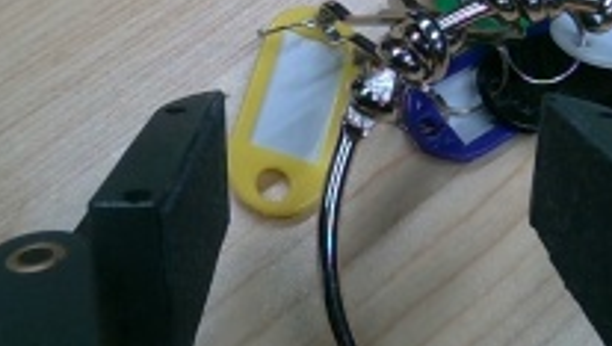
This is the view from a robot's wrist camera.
Query: Based on this photo, what's the distance between pixel x=518, y=341 and pixel x=285, y=300 (inches)? Format: JSON
Result: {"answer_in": 1.7}
Query: depth of pixel x=102, y=229
Report lengths in inches. Format: JSON
Result: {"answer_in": 2.8}
Query: If I'm looking through this camera, how far away is pixel x=42, y=69 (inches)? Format: JSON
Result: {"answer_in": 5.4}
Query: I'd like to know the distance between pixel x=338, y=81 and pixel x=42, y=69. Report lengths in inches. Format: JSON
Result: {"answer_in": 2.5}
